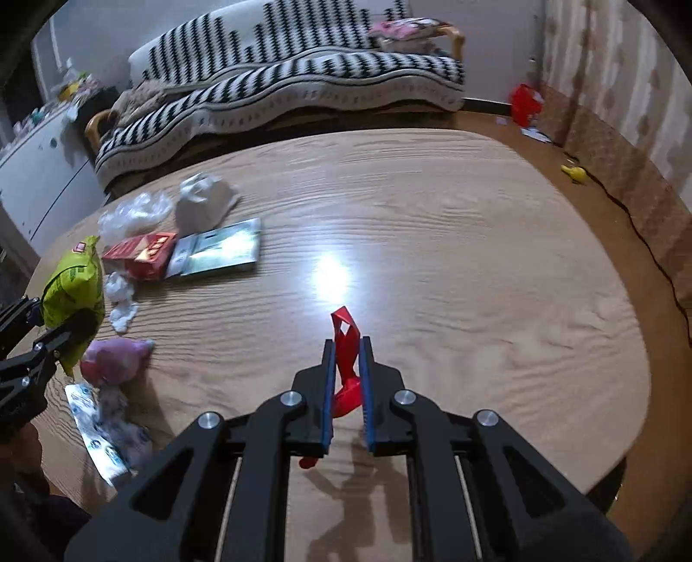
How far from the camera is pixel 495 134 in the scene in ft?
4.29

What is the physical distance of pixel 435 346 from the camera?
18.1 cm

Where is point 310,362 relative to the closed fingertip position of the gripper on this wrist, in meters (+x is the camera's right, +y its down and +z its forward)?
(-0.028, 0.020, 0.052)

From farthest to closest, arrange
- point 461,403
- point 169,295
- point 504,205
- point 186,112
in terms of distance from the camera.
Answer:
point 186,112
point 504,205
point 169,295
point 461,403

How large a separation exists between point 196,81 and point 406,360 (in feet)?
5.01

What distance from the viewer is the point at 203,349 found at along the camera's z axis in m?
0.19

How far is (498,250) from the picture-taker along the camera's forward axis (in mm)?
226

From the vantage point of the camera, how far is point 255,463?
5.0cm

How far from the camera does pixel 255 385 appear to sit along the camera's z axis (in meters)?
0.17

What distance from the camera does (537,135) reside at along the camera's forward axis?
4.413 feet

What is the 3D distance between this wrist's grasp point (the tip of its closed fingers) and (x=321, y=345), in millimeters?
63

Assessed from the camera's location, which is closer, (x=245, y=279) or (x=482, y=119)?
(x=245, y=279)

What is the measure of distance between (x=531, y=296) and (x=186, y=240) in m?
0.35

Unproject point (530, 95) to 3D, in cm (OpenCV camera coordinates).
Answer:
(138.2, -141.6, 125.1)

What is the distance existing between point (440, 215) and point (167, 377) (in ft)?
0.99

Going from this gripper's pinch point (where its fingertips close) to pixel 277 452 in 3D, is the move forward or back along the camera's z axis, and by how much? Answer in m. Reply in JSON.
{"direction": "back", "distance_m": 0.075}

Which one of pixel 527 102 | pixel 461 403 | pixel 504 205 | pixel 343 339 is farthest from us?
pixel 527 102

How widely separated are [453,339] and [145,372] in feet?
0.86

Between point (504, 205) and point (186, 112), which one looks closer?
point (504, 205)

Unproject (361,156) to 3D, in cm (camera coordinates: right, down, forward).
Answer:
(1.9, -17.2, 33.2)

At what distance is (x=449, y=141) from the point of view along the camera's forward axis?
0.35 metres

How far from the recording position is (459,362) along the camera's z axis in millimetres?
172

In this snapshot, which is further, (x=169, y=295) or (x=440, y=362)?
(x=169, y=295)

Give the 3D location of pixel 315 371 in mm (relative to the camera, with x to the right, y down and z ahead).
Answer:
(-12, 33, 94)

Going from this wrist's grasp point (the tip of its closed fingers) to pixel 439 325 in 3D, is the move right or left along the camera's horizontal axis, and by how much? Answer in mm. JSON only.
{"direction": "right", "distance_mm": 68}

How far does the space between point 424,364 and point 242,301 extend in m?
0.15

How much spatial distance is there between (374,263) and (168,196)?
34.9cm
